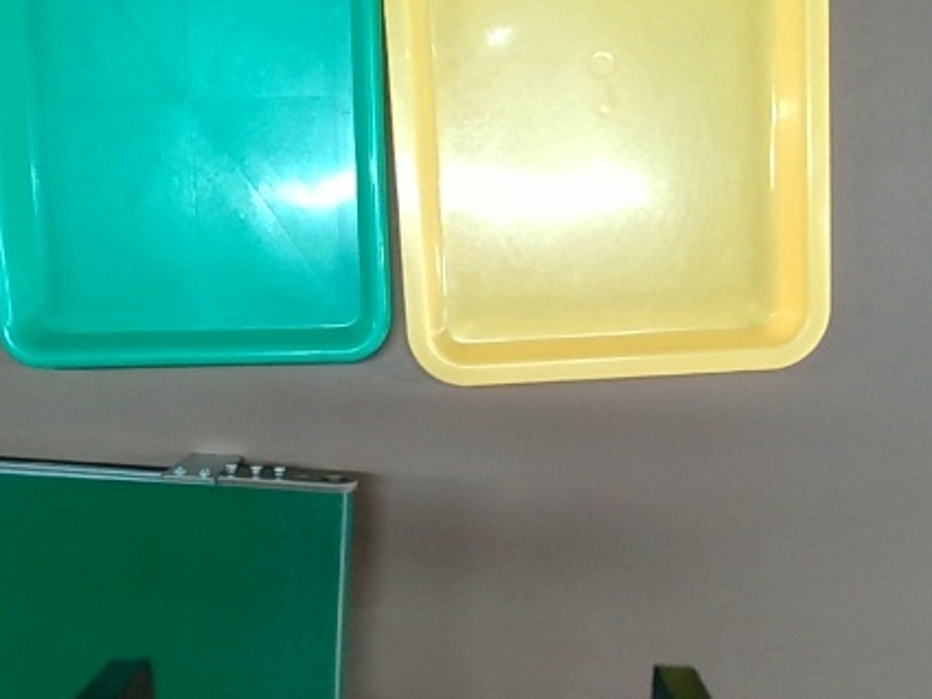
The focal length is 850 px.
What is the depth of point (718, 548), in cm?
57.7
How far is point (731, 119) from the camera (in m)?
0.540
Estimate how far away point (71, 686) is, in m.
0.516
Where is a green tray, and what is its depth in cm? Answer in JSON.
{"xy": [176, 29], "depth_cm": 53.7}
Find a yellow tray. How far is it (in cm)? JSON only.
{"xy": [604, 14], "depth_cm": 53.3}
